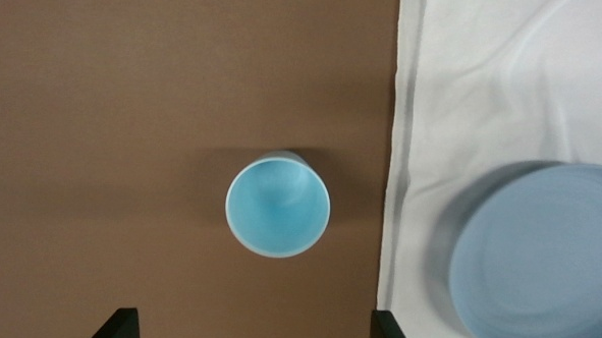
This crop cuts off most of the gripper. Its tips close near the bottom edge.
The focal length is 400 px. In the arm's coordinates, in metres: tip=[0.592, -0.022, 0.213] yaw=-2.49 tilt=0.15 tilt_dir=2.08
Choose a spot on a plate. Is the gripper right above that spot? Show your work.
Plate: at (526, 263)
Spot straight below the gripper: (272, 196)
Error right in the image ≈ 0.243 m
Error up in the image ≈ -0.069 m
Image right, in the arm's axes = (cos(yaw), sin(yaw)) = (cos(-2.49), sin(-2.49)) = (-0.795, -0.606)
Image up, in the arm's axes = (-sin(yaw), cos(yaw)) = (0.606, -0.795)
Move = error right × image right + error up × image up = 0.243 × (-0.795, -0.606) + (-0.069) × (0.606, -0.795) = (-0.235, -0.092) m
Target = tip + move = (0.592, -0.022) + (-0.235, -0.092) = (0.357, -0.114) m
Length of the move = √((-0.235)² + (-0.092)²) = 0.252 m
Lined up (within 0.02 m)? 0.252 ≥ 0.02, so no
